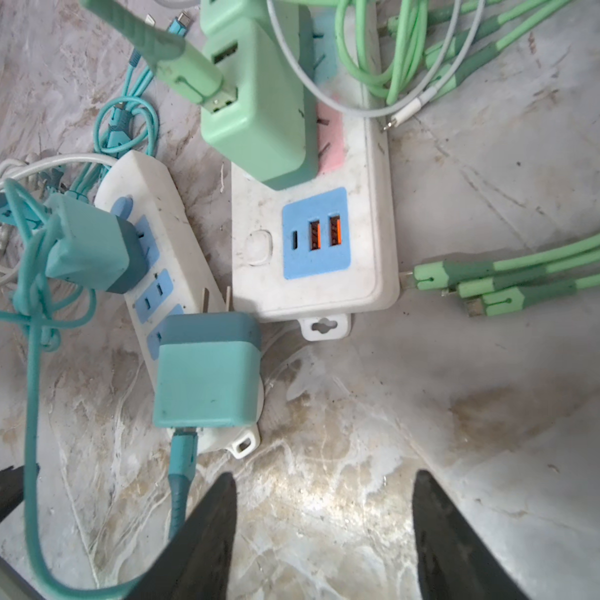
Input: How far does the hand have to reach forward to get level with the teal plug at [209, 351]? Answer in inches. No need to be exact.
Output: Around 2 inches to go.
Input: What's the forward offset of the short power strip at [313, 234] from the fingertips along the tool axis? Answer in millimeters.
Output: 84 millimeters ahead.
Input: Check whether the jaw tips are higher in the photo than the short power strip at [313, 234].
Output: No.
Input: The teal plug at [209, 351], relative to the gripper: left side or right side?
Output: Going by the photo, left.
